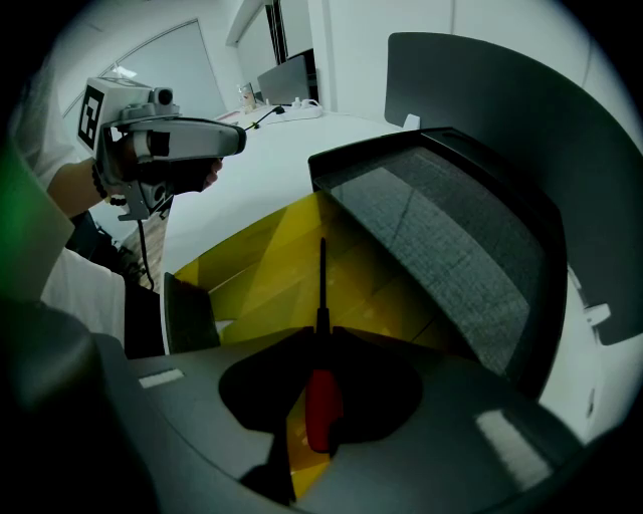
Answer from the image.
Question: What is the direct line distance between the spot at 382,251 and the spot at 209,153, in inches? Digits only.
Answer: 6.9

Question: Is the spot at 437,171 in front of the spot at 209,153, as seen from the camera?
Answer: no

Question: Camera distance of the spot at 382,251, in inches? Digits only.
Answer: 5.5

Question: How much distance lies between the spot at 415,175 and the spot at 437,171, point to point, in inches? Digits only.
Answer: 1.2

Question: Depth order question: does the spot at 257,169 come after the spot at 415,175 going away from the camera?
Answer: yes

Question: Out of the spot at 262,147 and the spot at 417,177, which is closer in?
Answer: spot at 417,177

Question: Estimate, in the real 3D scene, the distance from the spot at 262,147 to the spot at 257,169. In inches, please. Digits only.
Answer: 5.1

